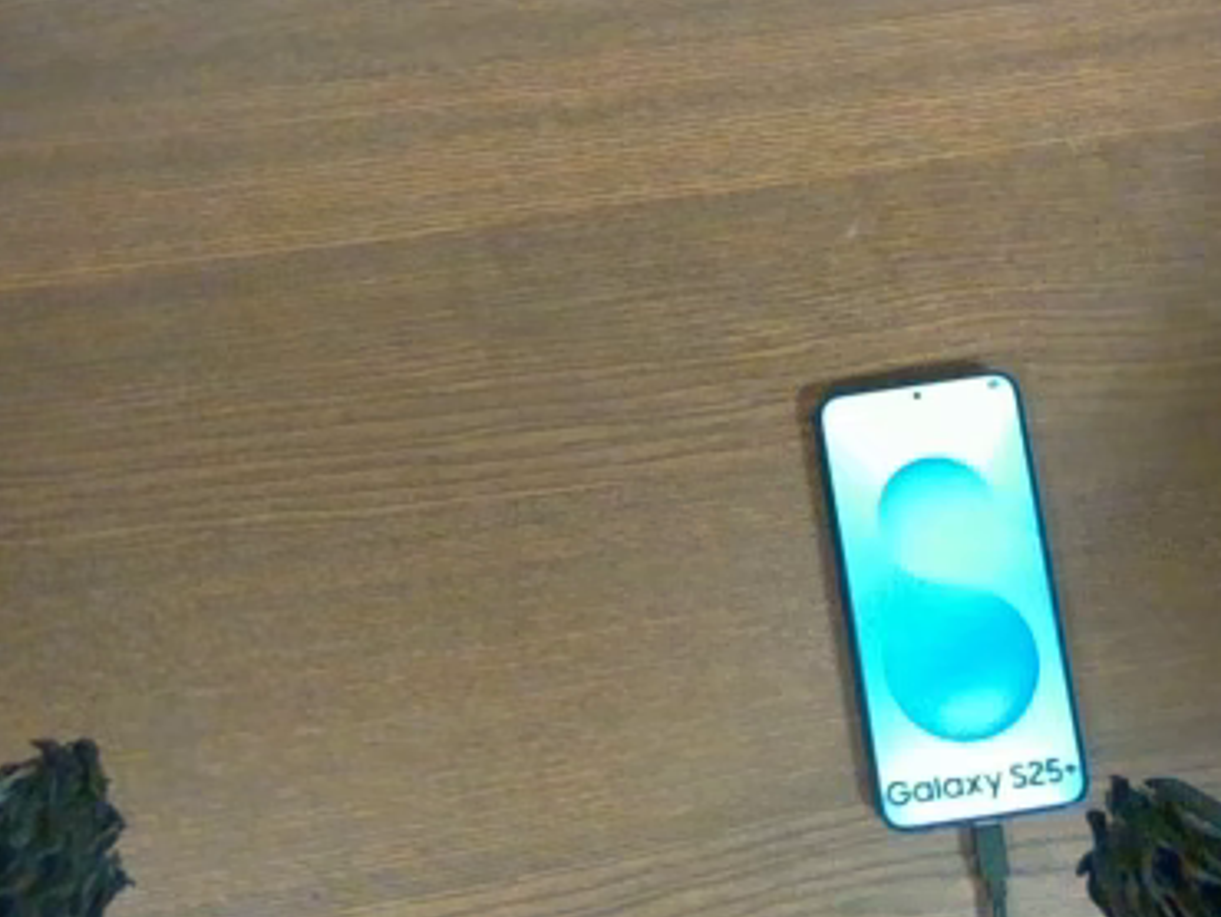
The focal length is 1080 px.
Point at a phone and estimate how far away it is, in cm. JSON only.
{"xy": [928, 460], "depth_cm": 39.5}
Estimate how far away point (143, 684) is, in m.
0.39
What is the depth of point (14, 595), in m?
0.40
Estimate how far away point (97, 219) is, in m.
0.41
